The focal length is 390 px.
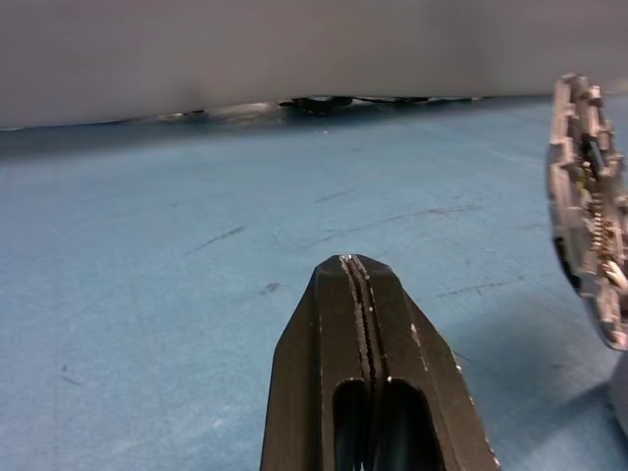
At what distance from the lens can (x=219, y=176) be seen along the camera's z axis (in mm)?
339

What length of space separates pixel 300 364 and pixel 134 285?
0.165 metres

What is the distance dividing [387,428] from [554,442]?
0.105 metres

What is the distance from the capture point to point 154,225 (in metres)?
0.260

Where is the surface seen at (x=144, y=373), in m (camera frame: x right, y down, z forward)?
(-0.069, 0.054, 0.155)

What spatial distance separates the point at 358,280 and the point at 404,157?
1.145ft

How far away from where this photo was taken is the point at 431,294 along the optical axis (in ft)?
0.661

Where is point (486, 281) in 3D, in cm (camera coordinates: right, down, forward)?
(9.5, 2.3, 21.3)

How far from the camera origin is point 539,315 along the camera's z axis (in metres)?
0.189

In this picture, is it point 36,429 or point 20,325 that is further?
point 20,325

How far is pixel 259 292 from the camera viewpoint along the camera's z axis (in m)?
0.199

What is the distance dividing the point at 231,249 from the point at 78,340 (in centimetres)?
9.3

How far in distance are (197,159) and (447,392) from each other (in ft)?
1.177

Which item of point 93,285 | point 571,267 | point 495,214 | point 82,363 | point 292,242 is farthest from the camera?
point 495,214

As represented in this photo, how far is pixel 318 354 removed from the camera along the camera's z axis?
0.216ft

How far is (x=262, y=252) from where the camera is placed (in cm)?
23.2

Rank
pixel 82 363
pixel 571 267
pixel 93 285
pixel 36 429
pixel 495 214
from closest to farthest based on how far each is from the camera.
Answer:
pixel 571 267, pixel 36 429, pixel 82 363, pixel 93 285, pixel 495 214

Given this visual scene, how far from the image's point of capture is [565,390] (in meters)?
0.151

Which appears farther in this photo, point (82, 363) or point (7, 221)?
point (7, 221)

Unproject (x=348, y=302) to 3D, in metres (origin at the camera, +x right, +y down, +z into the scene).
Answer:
(0.007, 0.012, 0.076)

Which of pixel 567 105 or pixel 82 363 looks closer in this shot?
pixel 567 105

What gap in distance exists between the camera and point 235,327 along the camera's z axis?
177 mm

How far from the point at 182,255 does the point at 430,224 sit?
0.167 metres
